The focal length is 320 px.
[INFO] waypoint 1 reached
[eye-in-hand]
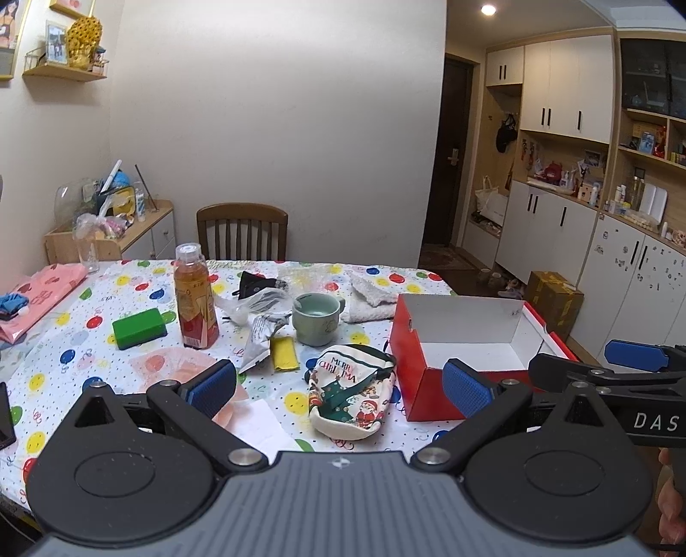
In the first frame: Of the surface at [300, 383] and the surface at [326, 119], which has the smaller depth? The surface at [300, 383], it seems.
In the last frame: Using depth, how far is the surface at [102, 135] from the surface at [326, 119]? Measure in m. It's about 1.09 m.
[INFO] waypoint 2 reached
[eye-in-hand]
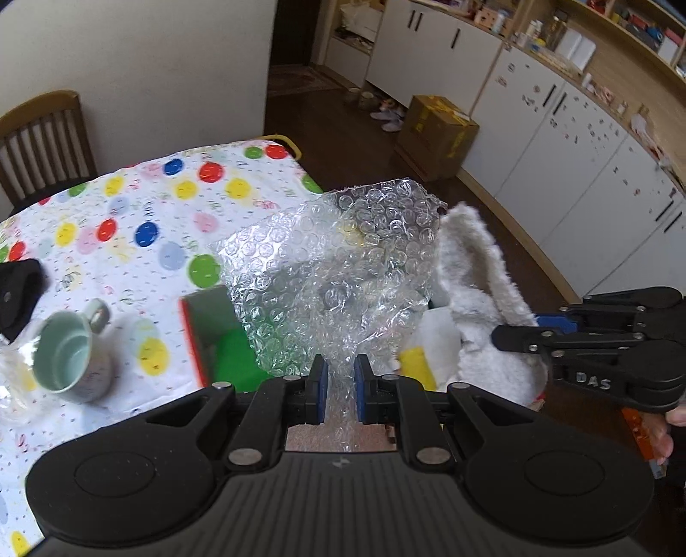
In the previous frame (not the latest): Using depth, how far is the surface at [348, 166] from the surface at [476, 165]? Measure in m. They're about 2.18 m apart.
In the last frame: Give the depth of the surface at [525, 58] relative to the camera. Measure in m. The surface at [525, 58] sits about 1.16 m away.
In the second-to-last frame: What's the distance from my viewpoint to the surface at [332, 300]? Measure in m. Somewhere near 0.62 m.
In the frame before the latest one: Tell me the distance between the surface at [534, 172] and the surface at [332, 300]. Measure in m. They're about 2.75 m apart.
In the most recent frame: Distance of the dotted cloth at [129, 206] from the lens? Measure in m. 0.41 m from the camera.
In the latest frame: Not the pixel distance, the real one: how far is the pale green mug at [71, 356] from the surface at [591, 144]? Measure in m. It's about 1.91 m.
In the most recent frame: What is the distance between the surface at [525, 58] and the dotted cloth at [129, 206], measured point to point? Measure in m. approx 1.85 m
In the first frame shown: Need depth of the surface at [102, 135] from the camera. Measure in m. Approximately 1.08 m.
